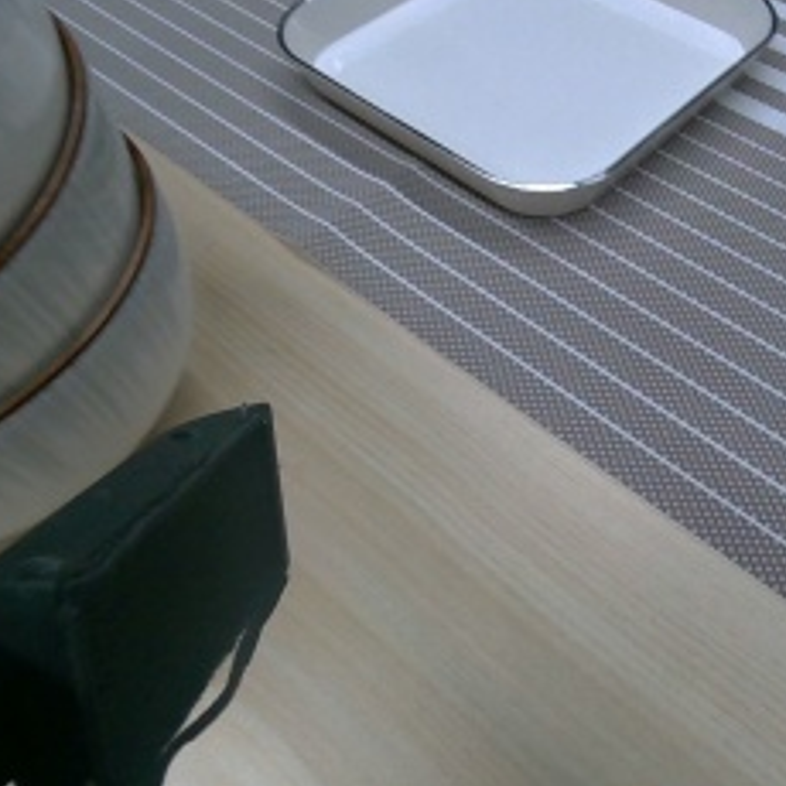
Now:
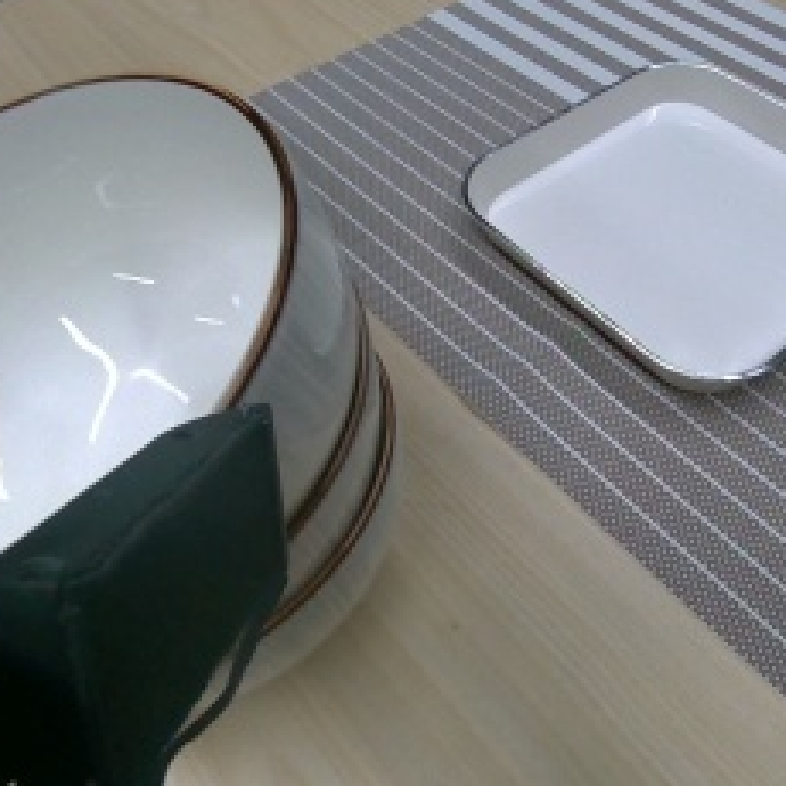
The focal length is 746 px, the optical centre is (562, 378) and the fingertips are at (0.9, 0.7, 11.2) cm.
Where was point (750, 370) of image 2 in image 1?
[586, 179]
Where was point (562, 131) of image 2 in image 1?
out of view
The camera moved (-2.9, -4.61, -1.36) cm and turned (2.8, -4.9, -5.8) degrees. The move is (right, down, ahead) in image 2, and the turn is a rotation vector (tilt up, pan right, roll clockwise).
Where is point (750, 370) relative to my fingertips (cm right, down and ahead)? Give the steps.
In image 1: (586, 179)
Lens distortion: small
Without the rotation = (586, 179) rotated by (-2.8, 4.9, 5.8) degrees = (668, 223)
Disparity in y = 223 - 370 = -147 px
Pixels from centre = 223 - 378 = -155 px
Depth = (focal length * move down - pixels from centre * move ahead) / disparity = (746 * (-4.61) - (-155) * (-1.36)) / (-147) = (-3439.06 - 210.8) / (-147) = -3649.86 / (-147) = 24.8 cm
Right of the camera = (x - centre x) * depth / focal length = (750 - 562) * 24.8 / 746 = 6.2 cm
Down from the camera = (y - centre y) * depth / focal length = (370 - 378) * 24.8 / 746 = -0.3 cm
From the fingertips = (right, down, depth) - fingertips = (6.2, -0.3, 24.8) - (0.9, 0.7, 11.2) = (5.3, -1.0, 13.6) cm
If I closed now, would that point be between the fingertips? no
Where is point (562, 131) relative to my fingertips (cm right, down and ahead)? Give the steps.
In image 1: out of view, so can't triangulate
Estimated depth ~ 33.3 cm
Right of the camera = (x - centre x) * depth / focal length = (562 - 562) * 33.3 / 746 = 0.0 cm
Down from the camera = (y - centre y) * depth / focal length = (131 - 378) * 33.3 / 746 = -11.0 cm
From the fingertips = (right, down, depth) - fingertips = (0.0, -11.0, 33.3) - (0.9, 0.7, 11.2) = (-0.9, -11.7, 22.1) cm
If I closed now, would that point be between the fingertips? no
